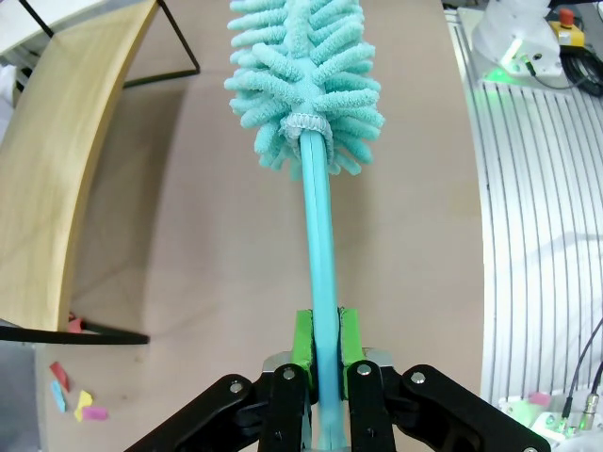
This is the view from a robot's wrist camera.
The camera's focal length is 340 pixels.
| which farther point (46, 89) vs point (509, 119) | point (509, 119) |
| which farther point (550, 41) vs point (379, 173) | point (550, 41) |
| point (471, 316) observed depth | 34 cm |
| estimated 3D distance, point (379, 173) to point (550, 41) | 52 cm |
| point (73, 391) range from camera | 37 cm |
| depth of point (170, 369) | 37 cm |
